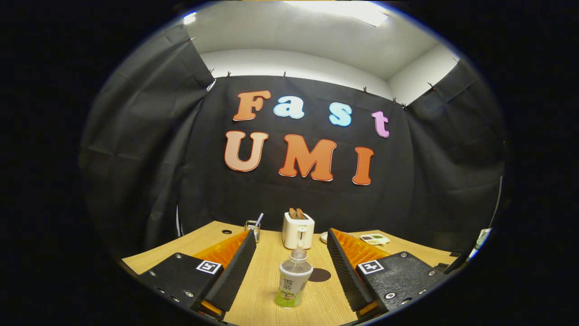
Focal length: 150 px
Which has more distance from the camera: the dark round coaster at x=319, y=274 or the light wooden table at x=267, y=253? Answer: The light wooden table
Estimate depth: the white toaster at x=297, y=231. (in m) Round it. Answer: 0.52 metres
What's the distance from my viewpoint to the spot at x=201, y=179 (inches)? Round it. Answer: 32 inches
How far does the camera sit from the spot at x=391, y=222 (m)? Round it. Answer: 0.86 metres
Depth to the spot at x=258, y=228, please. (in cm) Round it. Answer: 58 centimetres
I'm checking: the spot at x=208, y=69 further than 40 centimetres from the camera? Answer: Yes
